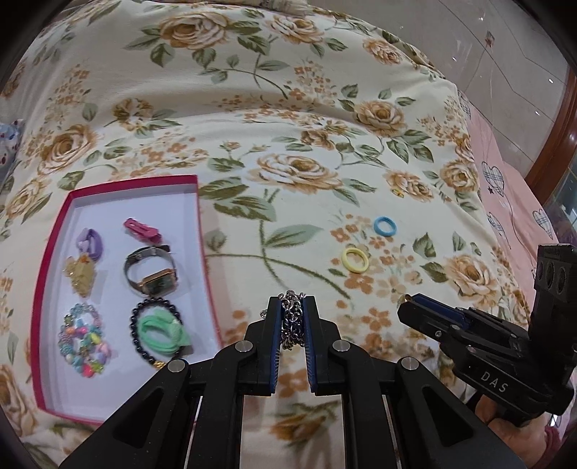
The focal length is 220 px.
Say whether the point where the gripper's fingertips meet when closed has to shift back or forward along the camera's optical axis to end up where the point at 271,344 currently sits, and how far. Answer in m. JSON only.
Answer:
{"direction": "back", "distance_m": 0.048}

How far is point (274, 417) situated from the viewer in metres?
0.143

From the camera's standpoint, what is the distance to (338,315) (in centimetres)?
22.1

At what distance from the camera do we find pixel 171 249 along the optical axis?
22.7cm

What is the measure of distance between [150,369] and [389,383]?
0.191 metres

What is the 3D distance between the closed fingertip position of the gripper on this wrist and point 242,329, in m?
0.089

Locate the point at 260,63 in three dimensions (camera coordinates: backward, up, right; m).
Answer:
(-0.398, 0.444, -0.077)

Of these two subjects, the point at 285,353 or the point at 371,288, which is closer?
the point at 285,353

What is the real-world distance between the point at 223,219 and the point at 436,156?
672 mm

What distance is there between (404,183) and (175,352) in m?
0.525

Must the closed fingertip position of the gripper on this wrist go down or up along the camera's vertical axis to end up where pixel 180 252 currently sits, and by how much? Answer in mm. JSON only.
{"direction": "up", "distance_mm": 29}

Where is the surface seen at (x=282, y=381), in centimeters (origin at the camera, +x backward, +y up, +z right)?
(-16.7, -11.6, -0.8)

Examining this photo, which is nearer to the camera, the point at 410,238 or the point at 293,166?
the point at 410,238

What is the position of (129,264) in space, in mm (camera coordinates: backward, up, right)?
(-193, -19, -176)

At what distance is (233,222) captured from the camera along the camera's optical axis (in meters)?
0.281

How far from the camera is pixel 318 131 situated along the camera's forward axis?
473mm

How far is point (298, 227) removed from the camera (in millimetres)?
296

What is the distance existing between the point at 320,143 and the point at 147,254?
0.425 m

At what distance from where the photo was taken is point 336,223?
31.7cm

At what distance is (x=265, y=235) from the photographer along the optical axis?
27.6 cm

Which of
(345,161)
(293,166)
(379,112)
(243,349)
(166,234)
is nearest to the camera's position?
(243,349)

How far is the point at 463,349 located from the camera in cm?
9.5

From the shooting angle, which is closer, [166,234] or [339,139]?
[166,234]

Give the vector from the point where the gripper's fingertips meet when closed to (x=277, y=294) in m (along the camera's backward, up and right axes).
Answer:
(-0.096, -0.014, -0.015)

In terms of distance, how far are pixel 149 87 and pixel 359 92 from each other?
563mm

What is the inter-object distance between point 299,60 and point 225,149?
1.105ft

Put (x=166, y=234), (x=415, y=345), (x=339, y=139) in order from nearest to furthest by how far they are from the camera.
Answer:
(x=415, y=345), (x=166, y=234), (x=339, y=139)
